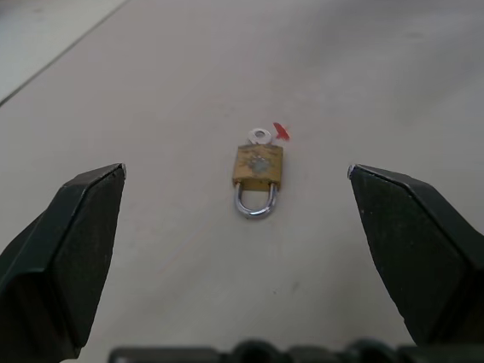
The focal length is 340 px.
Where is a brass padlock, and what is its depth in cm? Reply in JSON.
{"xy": [259, 161], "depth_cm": 17.1}
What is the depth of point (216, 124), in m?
0.206
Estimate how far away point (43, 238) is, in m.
0.062
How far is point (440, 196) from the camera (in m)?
0.073
